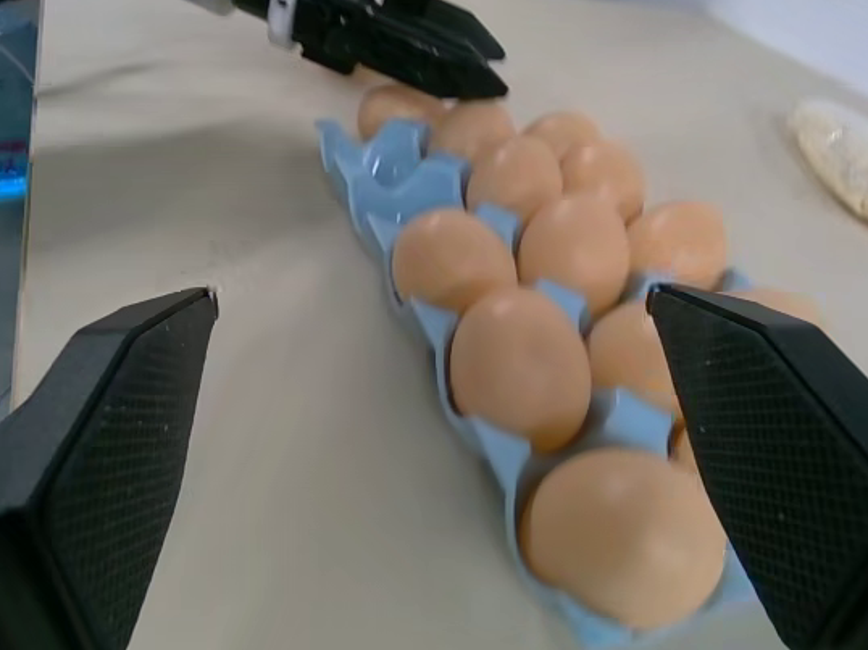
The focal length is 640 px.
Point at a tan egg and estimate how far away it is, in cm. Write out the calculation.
Position in the image: (450, 258)
Endpoints: (395, 287), (497, 235)
Apparent size = sqrt((497 - 395)^2 + (287 - 235)^2) = 114 px
Real size ≈ 4.1 cm
Distance = focal length * real size / apparent size = 640 * 4.1 / 114 = 23.0 cm
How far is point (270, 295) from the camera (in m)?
0.24
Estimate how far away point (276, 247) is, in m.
0.27
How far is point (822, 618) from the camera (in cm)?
6.5
